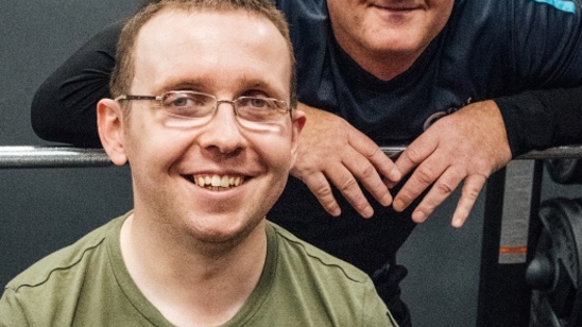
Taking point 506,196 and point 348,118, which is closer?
point 348,118

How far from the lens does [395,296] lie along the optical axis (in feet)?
6.25

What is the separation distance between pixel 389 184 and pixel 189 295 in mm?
475

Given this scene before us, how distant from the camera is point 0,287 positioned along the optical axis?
257cm

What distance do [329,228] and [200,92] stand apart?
678 millimetres

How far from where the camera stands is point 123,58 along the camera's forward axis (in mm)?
1219

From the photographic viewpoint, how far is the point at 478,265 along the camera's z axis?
2754mm

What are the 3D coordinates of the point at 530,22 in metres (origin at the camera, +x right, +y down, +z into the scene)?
(0.40, -0.24, 1.67)

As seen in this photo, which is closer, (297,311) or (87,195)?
(297,311)

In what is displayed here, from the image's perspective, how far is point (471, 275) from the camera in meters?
2.76

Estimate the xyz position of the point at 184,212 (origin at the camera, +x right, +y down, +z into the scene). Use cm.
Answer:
(-12, 6, 112)

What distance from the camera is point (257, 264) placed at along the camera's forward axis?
1.22 m

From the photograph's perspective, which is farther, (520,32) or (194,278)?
(520,32)

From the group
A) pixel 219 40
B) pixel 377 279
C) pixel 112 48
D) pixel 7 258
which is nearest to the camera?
pixel 219 40

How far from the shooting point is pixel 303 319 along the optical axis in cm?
119

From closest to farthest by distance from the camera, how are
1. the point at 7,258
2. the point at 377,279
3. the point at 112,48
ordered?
the point at 112,48 < the point at 377,279 < the point at 7,258

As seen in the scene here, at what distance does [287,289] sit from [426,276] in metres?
1.56

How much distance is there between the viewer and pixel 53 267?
1.17m

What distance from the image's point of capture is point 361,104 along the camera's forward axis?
165 cm

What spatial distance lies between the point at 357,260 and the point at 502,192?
479 mm

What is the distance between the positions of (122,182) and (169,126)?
147 centimetres

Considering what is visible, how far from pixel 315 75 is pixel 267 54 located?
1.54 ft

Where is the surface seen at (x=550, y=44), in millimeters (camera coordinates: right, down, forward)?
(432, -199, 1663)
